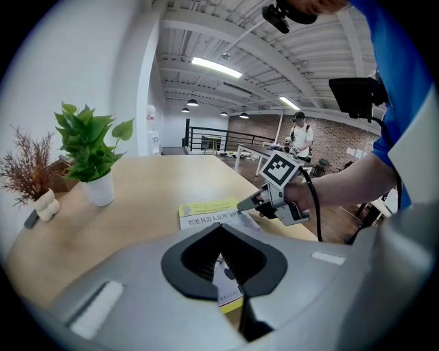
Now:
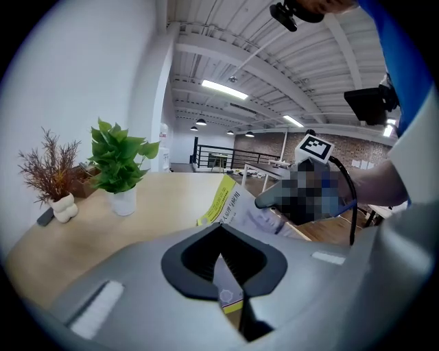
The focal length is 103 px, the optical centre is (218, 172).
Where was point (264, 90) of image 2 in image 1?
[260, 70]
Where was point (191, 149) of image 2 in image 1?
[182, 131]
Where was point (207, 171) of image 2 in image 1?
[200, 153]
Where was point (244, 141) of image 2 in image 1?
[238, 123]
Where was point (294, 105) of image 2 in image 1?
[291, 87]
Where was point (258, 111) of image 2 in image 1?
[254, 91]
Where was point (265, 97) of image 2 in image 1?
[260, 77]
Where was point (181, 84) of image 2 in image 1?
[170, 63]
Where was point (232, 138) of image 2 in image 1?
[226, 119]
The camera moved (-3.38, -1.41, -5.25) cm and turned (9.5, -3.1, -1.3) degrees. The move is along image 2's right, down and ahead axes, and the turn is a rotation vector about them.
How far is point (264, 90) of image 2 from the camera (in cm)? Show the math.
Same point in image 1: (260, 70)
Lens distortion: too large to triangulate
Estimated depth ≈ 257.1 cm
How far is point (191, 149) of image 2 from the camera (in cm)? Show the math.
Same point in image 1: (182, 131)
Lens distortion: small
With the camera's turn undone = (182, 131) rotated by (-9.5, 3.1, 1.3) degrees = (190, 150)
Shift in x = 190 − 191 = -1 px, too small to triangulate
Estimated depth ≈ 555.1 cm
